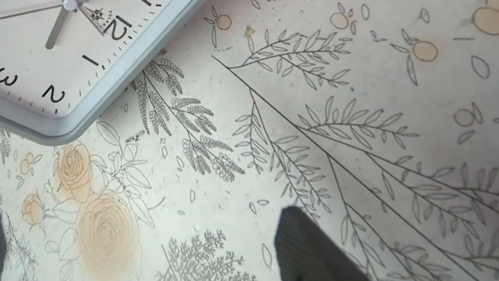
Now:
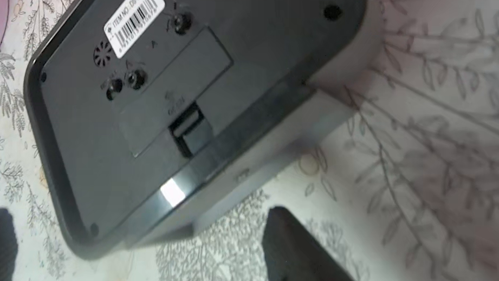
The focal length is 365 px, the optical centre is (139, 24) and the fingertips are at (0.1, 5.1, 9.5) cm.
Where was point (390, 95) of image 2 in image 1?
[382, 217]
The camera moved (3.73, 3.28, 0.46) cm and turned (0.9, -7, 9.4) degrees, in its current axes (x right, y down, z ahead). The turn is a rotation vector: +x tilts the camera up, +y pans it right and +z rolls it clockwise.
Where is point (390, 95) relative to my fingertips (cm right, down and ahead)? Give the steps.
Same point in image 1: (382, 217)
Lens distortion: small, but non-square pixels can throw off triangulation
Depth by eye ~ 12.6 cm
Right of the camera ~ 8.7 cm
Down from the camera ~ 2.3 cm
From the fingertips = (right, down, depth) - fingertips = (8.7, 2.3, 12.6) - (0.1, 5.1, 9.5) = (8.6, -2.8, 3.1) cm
If I closed now, would that point be between the fingertips? no
